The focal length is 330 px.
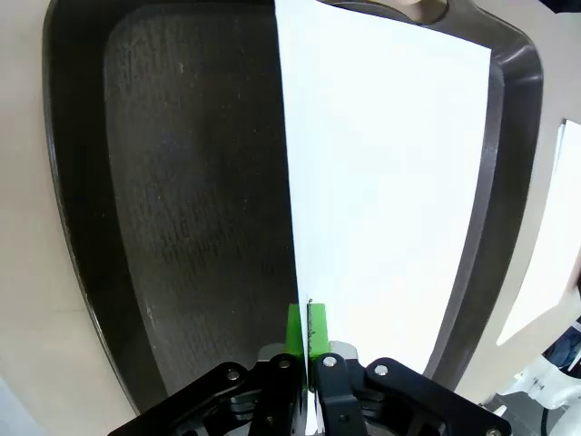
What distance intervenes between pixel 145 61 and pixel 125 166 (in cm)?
4.5

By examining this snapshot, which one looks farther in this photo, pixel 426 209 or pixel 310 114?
pixel 426 209

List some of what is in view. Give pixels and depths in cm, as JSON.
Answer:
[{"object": "sheet", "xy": [381, 182], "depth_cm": 17.6}, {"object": "tray", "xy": [182, 201], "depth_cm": 14.5}]

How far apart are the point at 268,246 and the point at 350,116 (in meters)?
0.079

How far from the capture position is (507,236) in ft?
0.738

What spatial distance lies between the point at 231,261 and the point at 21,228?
0.363 feet

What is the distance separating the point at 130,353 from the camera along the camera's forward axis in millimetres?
155

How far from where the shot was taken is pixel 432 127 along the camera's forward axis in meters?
0.175

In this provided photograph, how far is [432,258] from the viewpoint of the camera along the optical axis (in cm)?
21.7

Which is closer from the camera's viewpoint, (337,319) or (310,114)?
(310,114)

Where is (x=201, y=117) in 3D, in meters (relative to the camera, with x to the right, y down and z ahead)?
(-0.038, -0.045, 0.134)

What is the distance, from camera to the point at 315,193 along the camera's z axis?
167mm

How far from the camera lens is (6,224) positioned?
11.6 centimetres

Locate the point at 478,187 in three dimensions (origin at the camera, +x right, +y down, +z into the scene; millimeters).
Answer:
(138, -25, 211)

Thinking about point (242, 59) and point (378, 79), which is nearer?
point (242, 59)

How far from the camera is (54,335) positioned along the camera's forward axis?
14.4 centimetres

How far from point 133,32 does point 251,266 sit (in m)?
0.127

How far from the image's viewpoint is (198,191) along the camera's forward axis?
146 millimetres
